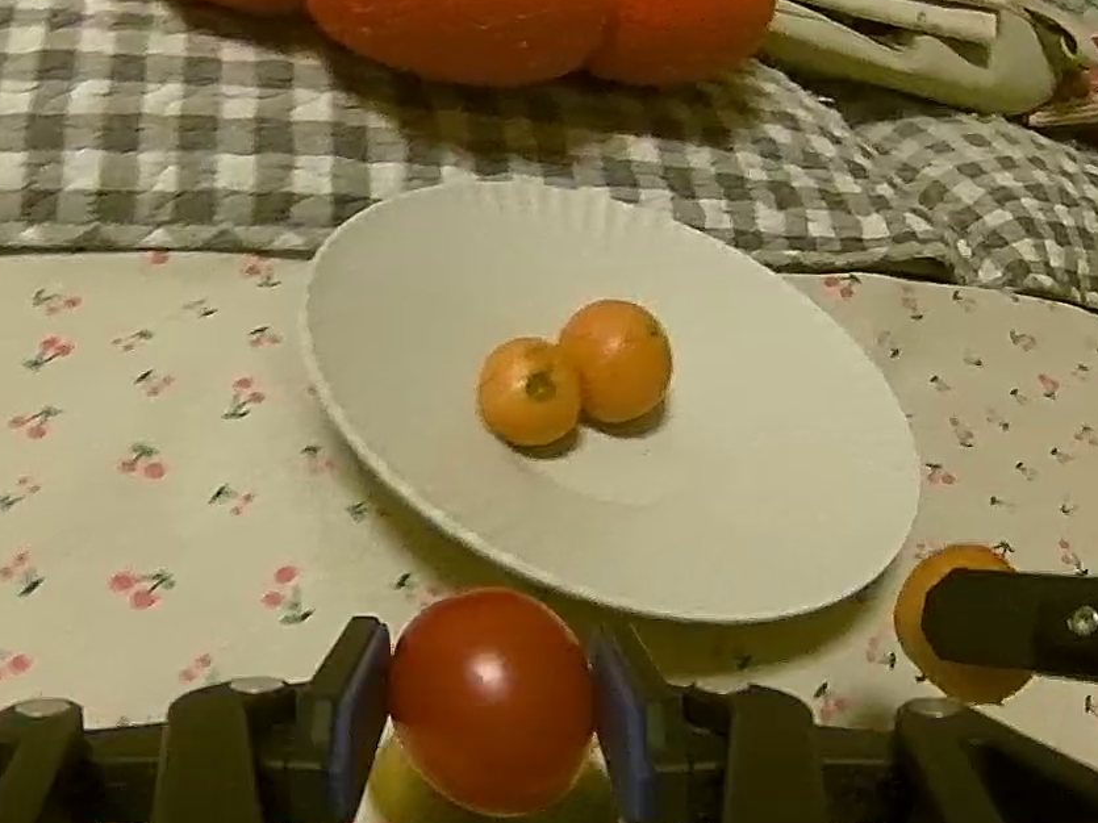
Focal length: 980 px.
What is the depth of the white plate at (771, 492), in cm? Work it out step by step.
True span: about 20.3 cm
Edge pixels: (317, 258), (898, 548)
Span in the image = sqrt((898 - 317)^2 + (548 - 258)^2) = 649 px
Distance from the camera = focal length * true span / span in the image = 980 * 20.3 / 649 = 30.7 cm
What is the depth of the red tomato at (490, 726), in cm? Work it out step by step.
True span: about 3.4 cm
Edge pixels: (490, 589), (490, 814)
Span in the image = 814 - 589 = 225 px
Distance from the camera = focal length * true span / span in the image = 980 * 3.4 / 225 = 14.8 cm
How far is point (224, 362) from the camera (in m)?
0.325
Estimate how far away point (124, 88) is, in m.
0.359
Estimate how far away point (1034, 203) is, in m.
0.529
